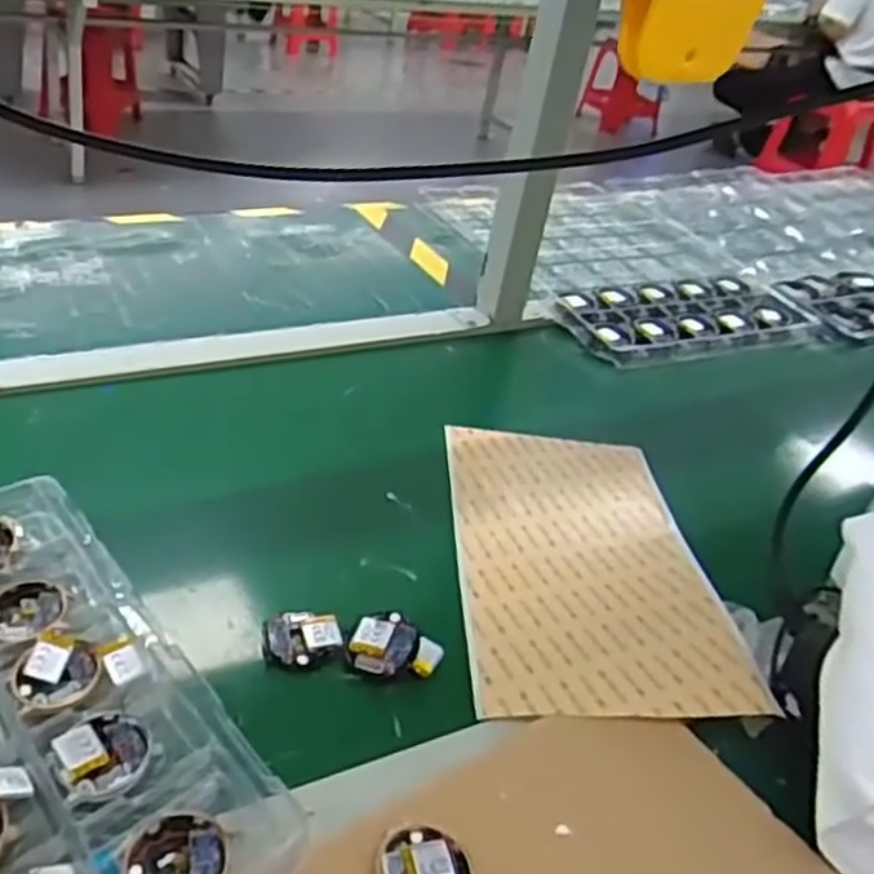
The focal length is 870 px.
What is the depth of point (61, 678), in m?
0.445
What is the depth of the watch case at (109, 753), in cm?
41.2
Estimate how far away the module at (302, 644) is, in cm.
52.1
